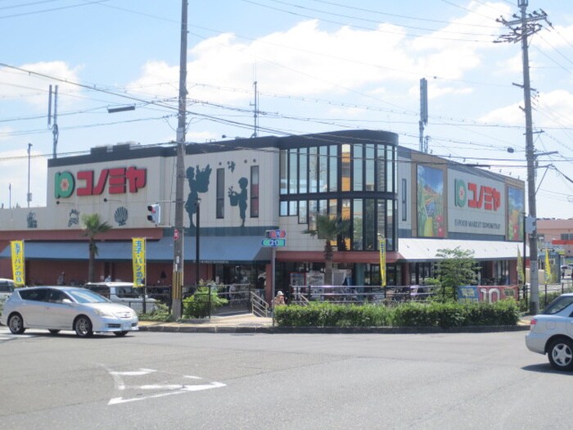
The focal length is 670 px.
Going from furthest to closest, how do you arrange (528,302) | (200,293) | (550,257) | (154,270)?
(550,257) → (154,270) → (528,302) → (200,293)

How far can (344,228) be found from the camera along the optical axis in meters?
35.9

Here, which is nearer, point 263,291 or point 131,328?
point 131,328

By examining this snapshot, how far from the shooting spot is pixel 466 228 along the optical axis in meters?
49.1

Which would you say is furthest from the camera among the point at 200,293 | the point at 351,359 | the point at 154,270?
the point at 154,270

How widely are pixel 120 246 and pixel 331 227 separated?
15.7 metres

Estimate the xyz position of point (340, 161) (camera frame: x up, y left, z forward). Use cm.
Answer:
(294, -301, 3712)

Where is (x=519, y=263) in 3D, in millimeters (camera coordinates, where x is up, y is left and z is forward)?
(-2808, -13540, 39000)

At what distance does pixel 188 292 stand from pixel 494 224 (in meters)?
31.7

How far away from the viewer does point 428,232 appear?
43312mm

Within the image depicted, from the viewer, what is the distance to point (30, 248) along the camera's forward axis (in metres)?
48.1

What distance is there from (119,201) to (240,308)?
1718 cm

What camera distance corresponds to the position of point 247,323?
76.8 feet

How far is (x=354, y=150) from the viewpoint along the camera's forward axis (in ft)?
121

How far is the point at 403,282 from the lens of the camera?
40.5 metres

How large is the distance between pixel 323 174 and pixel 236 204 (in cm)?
557

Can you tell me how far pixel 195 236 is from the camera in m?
40.9

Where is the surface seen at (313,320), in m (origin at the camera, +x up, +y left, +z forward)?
(-3.52, -0.89, 22.36)

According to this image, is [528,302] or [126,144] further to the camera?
[126,144]

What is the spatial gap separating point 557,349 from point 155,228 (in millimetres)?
33185

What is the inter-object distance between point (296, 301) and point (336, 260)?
1196 centimetres

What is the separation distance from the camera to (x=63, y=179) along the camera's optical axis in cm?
4675
